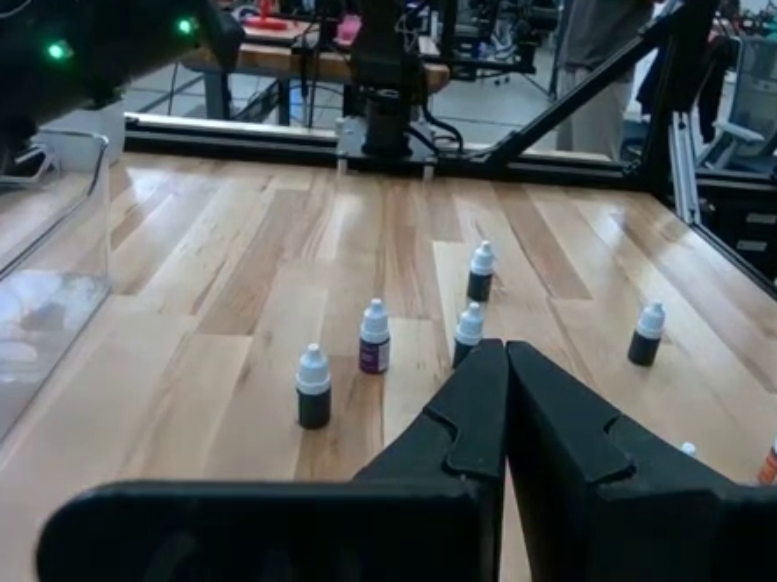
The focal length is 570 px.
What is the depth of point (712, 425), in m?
0.357
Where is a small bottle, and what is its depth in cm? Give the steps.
Pixel: (376, 321)
Endpoints: (375, 298), (375, 372)
Apparent size = 372 - 298 = 74 px
Physical size: about 4.8 cm
Depth = focal length * physical size / apparent size = 570 * 4.8 / 74 = 37.0 cm
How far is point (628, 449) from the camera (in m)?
0.065
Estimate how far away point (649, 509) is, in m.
0.048
